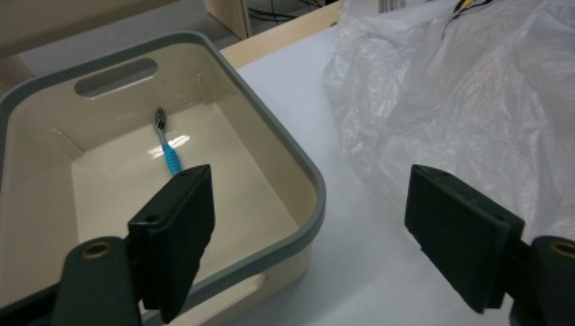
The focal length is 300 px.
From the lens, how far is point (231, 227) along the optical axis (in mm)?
254

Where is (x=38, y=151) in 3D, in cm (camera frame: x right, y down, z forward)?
(-22.8, -1.1, 26.7)

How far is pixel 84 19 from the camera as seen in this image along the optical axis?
1.248 metres

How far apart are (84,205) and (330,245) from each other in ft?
0.773

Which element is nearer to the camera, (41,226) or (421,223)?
(421,223)

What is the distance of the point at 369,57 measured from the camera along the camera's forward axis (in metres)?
0.326

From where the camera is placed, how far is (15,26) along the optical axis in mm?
1138

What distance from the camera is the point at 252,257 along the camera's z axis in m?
0.147

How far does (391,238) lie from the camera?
240 millimetres

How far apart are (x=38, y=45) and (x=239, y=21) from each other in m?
0.958

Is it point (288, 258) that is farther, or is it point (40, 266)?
point (40, 266)

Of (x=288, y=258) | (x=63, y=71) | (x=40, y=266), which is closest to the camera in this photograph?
(x=288, y=258)

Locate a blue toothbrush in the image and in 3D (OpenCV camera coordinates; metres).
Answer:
(168,150), at (-0.120, -0.014, 0.299)

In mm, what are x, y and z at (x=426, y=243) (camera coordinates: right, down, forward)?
(42, 24, 89)

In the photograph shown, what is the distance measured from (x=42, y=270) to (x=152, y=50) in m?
0.219

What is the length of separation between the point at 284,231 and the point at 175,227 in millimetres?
185

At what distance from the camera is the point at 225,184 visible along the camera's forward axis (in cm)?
28.3

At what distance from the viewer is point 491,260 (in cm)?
6.7

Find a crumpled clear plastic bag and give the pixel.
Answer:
(468, 87)
